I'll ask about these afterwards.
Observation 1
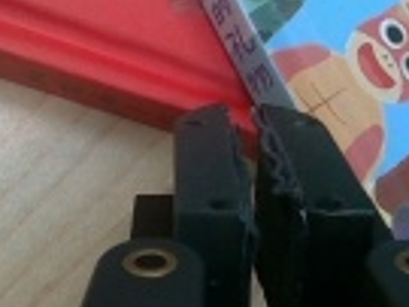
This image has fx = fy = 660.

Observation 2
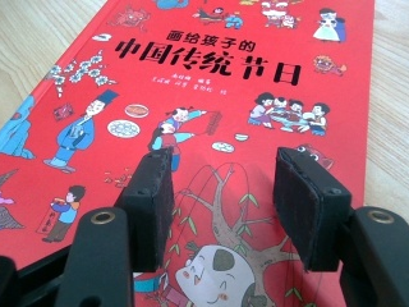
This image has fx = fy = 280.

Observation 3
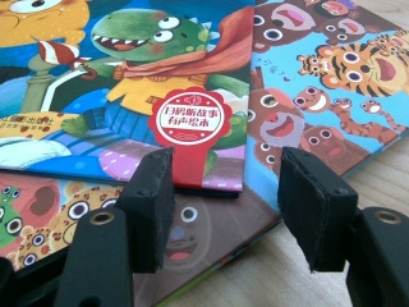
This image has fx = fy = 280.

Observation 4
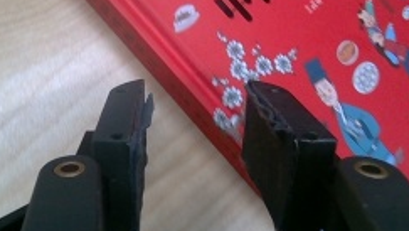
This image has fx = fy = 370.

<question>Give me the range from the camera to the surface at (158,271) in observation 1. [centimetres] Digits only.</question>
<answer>6.9</answer>
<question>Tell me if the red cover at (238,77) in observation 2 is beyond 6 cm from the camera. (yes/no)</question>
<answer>yes</answer>
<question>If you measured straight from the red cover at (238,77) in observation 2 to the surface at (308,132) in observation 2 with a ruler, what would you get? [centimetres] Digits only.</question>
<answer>4.7</answer>
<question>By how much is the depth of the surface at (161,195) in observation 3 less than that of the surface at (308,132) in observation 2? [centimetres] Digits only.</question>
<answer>5.3</answer>
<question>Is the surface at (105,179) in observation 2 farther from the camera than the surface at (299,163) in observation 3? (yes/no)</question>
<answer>yes</answer>
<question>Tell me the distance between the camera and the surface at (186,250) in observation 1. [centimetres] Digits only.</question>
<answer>7.2</answer>
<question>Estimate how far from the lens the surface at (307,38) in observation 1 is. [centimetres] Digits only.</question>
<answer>11.1</answer>
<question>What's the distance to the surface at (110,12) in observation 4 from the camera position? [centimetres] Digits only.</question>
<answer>10.4</answer>
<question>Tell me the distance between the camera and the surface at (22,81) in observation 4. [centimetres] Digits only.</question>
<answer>10.5</answer>
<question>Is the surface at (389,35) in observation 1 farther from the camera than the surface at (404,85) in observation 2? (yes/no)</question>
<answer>no</answer>
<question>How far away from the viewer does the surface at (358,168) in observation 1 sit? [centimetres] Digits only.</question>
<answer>10.7</answer>
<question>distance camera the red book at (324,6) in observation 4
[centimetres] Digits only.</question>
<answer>14.9</answer>
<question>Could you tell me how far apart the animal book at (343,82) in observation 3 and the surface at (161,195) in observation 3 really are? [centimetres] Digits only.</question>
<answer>11.8</answer>
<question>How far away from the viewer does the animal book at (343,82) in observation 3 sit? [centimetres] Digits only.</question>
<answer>14.3</answer>
